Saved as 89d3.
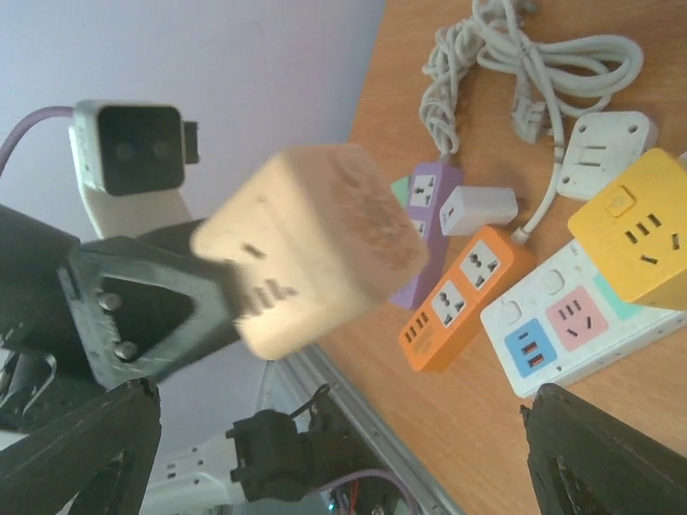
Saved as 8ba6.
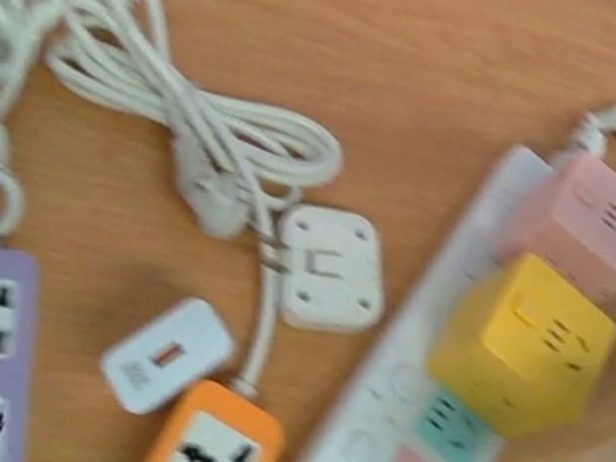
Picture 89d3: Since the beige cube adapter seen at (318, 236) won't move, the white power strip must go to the left in the image to meet it.
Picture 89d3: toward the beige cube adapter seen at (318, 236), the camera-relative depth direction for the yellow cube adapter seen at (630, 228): closer
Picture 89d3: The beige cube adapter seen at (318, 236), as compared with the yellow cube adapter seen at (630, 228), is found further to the left in the image.
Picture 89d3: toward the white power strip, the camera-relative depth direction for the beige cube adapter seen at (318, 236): farther
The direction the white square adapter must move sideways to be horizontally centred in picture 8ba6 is right.
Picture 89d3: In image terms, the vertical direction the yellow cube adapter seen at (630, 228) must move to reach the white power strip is down.
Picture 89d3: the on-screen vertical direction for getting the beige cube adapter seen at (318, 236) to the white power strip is down
